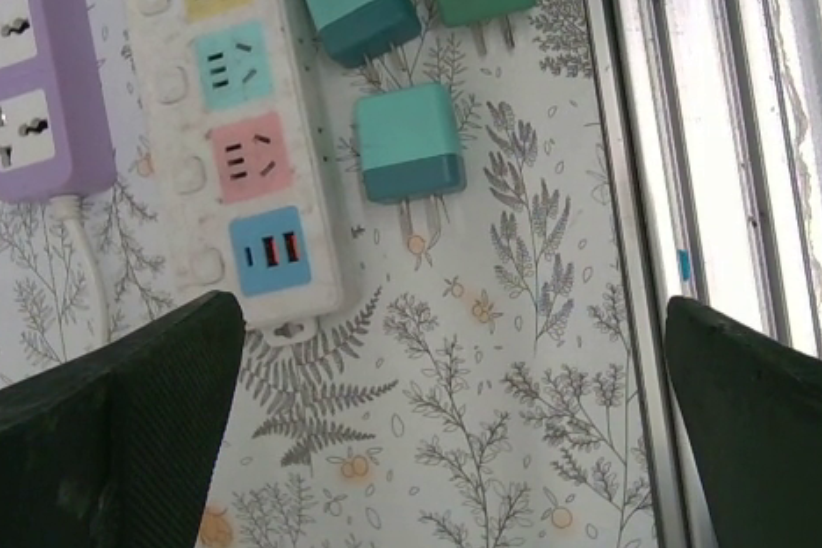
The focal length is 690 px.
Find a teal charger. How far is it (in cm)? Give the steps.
Pixel: (410, 146)
Edges: (399, 90), (418, 197)
Apparent span = √((418 - 399)² + (197 - 90)²) = 109 px
Physical span ≈ 4.6 cm
Depth = focal length · physical span / apparent span = 690 · 4.6 / 109 = 29.1 cm
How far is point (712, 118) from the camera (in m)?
0.290
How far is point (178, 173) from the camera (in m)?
0.307
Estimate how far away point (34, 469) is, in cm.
7.6
